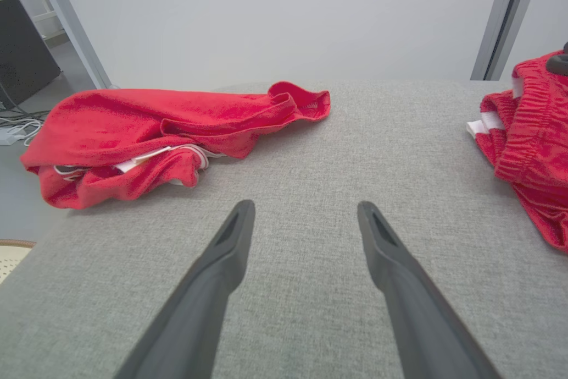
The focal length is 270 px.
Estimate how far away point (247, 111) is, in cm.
23.3
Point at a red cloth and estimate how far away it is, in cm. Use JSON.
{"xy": [108, 125], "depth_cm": 21.4}
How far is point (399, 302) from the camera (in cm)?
6.8
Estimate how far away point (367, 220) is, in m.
0.092
